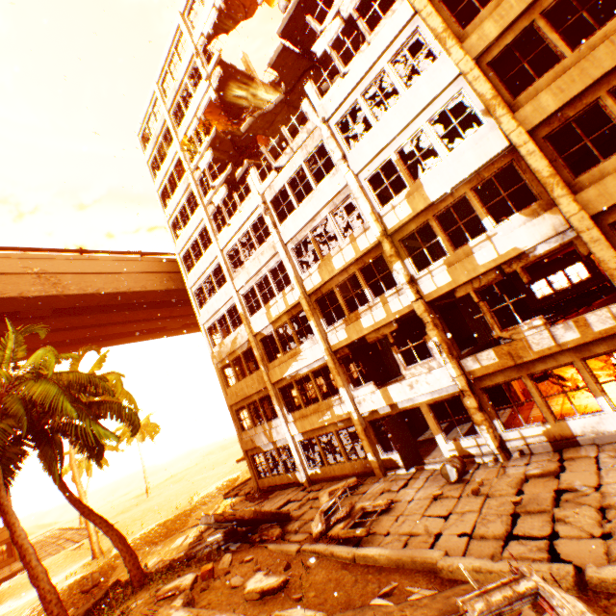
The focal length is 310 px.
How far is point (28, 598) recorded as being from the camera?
1900 centimetres

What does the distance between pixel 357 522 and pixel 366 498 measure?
5.01 feet

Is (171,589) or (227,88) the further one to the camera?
(227,88)

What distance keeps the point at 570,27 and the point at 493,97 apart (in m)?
4.67

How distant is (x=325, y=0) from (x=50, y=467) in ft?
82.2

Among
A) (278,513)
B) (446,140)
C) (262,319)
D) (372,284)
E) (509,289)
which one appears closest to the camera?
(278,513)

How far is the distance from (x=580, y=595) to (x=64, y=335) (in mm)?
31883

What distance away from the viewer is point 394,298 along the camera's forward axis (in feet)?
40.3

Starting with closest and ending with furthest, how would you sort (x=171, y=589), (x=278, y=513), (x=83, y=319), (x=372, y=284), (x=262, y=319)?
(x=171, y=589), (x=278, y=513), (x=262, y=319), (x=372, y=284), (x=83, y=319)

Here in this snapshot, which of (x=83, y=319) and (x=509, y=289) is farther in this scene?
(x=83, y=319)

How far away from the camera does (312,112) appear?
13953 mm

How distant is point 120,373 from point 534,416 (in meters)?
29.7

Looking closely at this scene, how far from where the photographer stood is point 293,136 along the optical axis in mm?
21734

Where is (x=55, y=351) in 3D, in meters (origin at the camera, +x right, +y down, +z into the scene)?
(-10.74, 1.86, 13.09)

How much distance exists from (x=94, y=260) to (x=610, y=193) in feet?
89.2

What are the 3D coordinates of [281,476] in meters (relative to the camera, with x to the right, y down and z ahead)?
(-1.54, 9.85, 17.97)

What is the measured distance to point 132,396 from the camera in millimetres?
27375

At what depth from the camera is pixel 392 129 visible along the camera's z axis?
37.9ft

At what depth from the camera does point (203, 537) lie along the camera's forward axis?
15859 mm

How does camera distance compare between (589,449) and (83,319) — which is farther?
(83,319)

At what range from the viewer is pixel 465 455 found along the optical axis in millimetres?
11016

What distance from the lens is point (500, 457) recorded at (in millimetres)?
10000

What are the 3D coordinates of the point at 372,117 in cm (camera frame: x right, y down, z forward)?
(257, -751, 1217)
